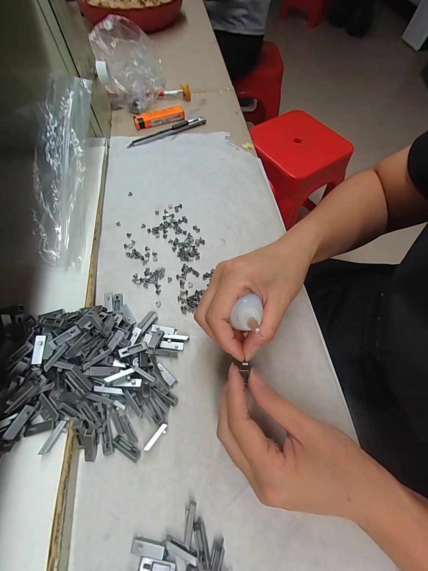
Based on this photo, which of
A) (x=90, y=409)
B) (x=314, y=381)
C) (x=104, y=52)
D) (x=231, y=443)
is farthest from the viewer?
(x=104, y=52)

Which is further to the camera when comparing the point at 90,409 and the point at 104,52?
the point at 104,52

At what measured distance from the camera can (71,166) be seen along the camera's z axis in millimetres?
244

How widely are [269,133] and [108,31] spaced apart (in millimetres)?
538

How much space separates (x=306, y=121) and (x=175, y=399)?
947 mm

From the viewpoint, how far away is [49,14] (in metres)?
0.237

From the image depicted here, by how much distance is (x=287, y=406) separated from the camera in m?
0.170

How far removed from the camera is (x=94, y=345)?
207mm

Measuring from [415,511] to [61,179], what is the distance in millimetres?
376

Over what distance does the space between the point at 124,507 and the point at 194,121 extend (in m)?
0.477

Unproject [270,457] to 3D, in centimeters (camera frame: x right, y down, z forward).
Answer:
(3.4, 10.2, 14.3)

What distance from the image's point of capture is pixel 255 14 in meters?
0.787

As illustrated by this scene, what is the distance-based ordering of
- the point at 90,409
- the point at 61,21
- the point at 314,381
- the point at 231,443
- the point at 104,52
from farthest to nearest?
1. the point at 104,52
2. the point at 61,21
3. the point at 314,381
4. the point at 90,409
5. the point at 231,443

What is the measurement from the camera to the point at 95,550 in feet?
0.557

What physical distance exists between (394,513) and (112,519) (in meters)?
0.189

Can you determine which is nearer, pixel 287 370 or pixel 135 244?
pixel 287 370

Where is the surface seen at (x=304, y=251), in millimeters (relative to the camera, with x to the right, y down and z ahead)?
(76, -28, 201)

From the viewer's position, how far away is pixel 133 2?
57.0 centimetres

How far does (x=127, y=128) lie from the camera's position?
1.280ft

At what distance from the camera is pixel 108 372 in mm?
202

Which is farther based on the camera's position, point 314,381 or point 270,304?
point 314,381

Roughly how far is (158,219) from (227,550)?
31.2 centimetres

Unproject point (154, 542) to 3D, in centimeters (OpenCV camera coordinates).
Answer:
(-4.2, 18.3, 17.1)
